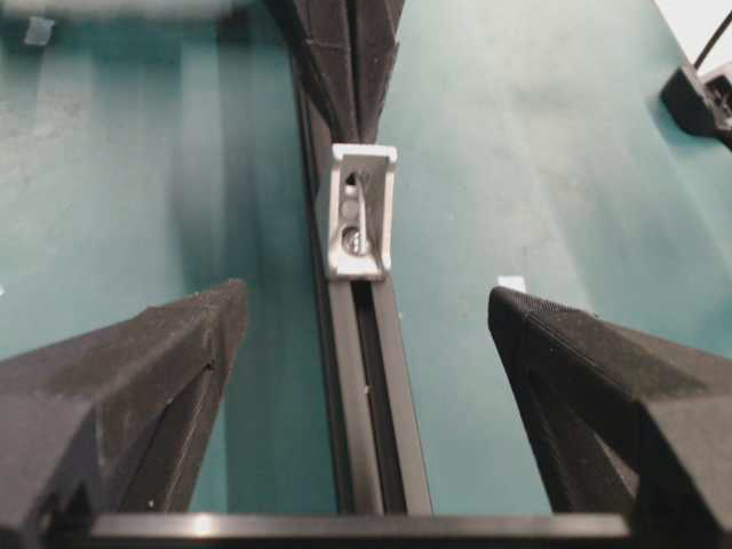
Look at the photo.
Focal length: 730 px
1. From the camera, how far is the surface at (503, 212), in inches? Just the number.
11.4
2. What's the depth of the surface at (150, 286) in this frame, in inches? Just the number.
9.4
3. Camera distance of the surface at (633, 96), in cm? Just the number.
35.2
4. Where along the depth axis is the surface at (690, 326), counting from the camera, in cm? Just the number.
27.4
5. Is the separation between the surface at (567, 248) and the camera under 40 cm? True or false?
True.
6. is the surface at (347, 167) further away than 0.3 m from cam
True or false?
False.
